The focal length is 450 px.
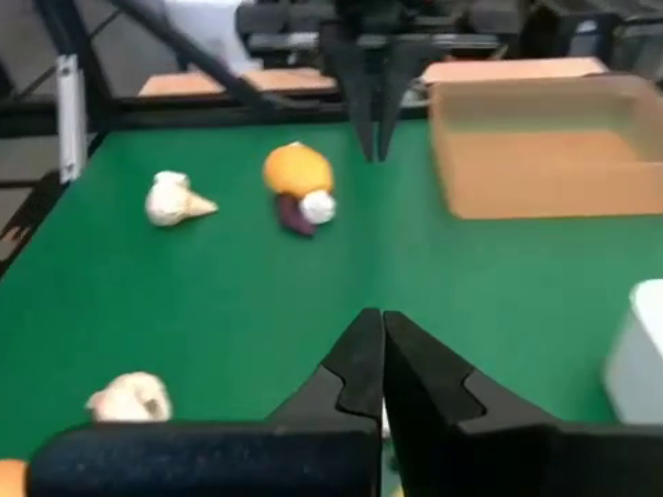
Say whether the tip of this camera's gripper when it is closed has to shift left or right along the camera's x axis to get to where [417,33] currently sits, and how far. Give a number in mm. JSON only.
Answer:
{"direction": "right", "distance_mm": 43}

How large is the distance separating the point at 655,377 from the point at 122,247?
1.483ft

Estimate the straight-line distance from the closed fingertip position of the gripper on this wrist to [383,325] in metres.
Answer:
0.014

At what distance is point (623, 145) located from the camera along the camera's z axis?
1.732 ft

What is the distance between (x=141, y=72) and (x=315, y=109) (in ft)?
1.045

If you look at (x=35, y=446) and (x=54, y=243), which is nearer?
(x=35, y=446)

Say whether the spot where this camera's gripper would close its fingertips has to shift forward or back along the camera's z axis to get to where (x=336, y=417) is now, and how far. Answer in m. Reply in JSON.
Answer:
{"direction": "back", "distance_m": 0.051}

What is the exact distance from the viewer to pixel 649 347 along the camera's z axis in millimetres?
255

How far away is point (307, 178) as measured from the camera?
45.1cm

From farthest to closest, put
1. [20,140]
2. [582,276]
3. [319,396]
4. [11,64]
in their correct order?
[11,64] → [20,140] → [582,276] → [319,396]

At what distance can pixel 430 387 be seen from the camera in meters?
0.068

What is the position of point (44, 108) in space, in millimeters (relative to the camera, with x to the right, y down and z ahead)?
(-393, -193, 616)

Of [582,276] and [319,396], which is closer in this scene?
[319,396]

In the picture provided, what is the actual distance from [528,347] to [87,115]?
59.8cm

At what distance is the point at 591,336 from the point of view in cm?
34.4

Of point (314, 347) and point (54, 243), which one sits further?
point (54, 243)

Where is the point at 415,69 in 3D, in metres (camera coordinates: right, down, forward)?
(0.055, -0.117, 0.289)

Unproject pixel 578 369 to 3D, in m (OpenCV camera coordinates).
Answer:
(0.185, 0.091, 0.325)

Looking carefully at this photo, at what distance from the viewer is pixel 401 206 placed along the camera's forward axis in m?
0.475

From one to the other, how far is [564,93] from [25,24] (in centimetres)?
375.4

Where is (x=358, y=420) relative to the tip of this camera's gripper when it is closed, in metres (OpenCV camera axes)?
(-0.010, 0.003, -0.052)

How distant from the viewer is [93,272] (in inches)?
16.80

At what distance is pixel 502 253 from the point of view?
0.416 m

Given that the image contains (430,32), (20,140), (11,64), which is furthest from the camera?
(11,64)

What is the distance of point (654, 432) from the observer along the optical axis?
0.112 ft

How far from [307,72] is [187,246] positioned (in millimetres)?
427

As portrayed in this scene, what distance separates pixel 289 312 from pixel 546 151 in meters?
0.376
